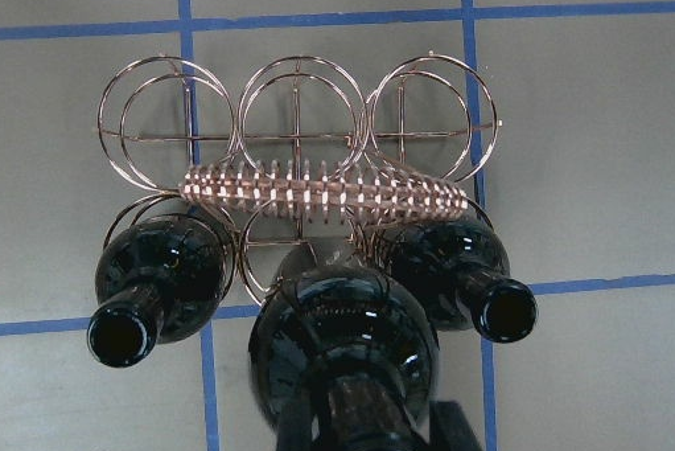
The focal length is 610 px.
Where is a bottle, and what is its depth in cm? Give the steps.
Position in the image: (161, 273)
Endpoints: (127, 230), (183, 338)
Size in the image = √((183 - 127)² + (338 - 230)²) = 122 px
Real size ≈ 6.8 cm
Depth = focal length · real size / size in the image = 610 · 6.8 / 122 = 34.0 cm
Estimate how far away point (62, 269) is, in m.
0.497
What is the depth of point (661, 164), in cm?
53.5
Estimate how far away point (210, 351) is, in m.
0.508
